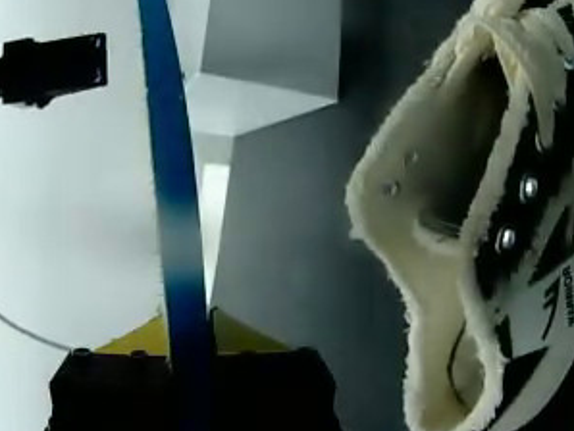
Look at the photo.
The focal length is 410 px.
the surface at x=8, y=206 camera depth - 132.3 cm
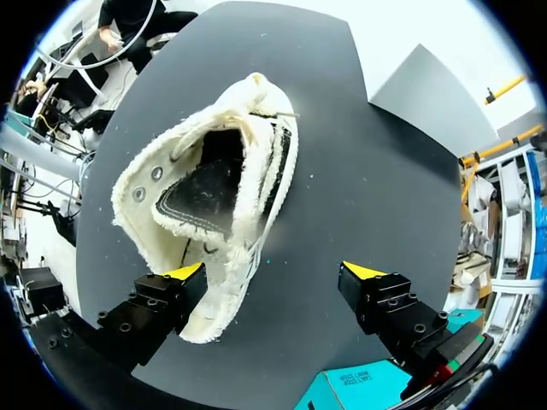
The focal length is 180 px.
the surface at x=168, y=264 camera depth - 12.3 cm
